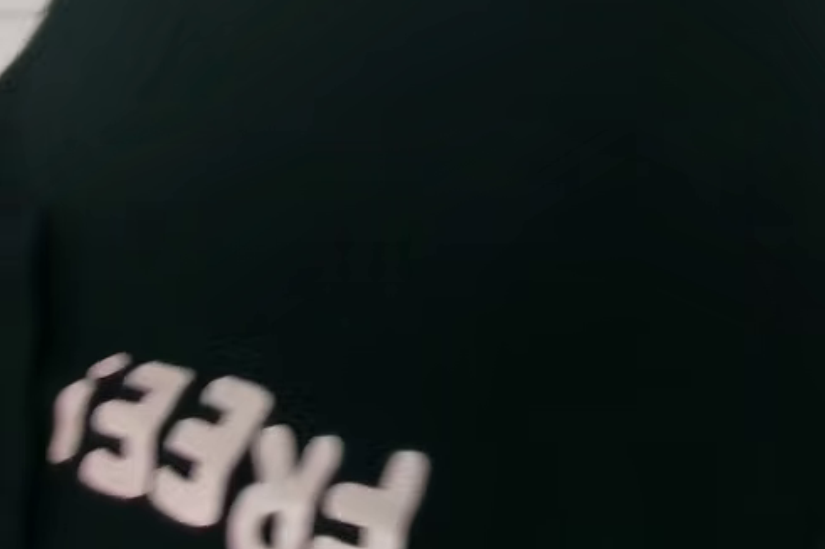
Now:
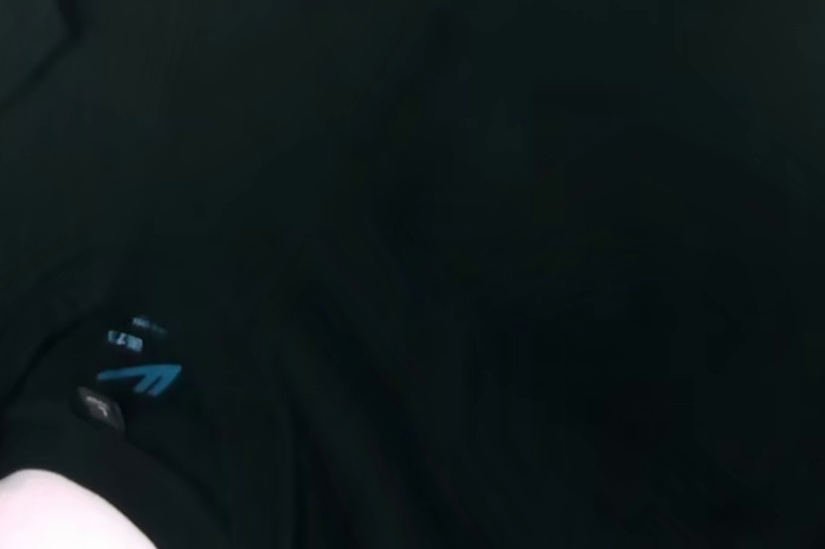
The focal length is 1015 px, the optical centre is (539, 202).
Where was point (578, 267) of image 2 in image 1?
out of view
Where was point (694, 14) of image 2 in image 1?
out of view
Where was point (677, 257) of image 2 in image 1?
out of view
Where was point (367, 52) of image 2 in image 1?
out of view
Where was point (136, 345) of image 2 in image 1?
out of view
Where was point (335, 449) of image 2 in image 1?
out of view
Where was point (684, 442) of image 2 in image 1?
out of view
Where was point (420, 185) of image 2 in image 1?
out of view
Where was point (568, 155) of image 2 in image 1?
out of view
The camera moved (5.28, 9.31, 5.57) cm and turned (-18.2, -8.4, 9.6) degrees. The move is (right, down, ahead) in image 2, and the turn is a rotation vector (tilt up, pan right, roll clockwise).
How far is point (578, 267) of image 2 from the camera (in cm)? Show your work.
In image 1: out of view, so can't triangulate
Depth by eye ~ 23.9 cm
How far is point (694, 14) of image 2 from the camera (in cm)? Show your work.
In image 1: out of view, so can't triangulate
Depth by eye ~ 23.0 cm
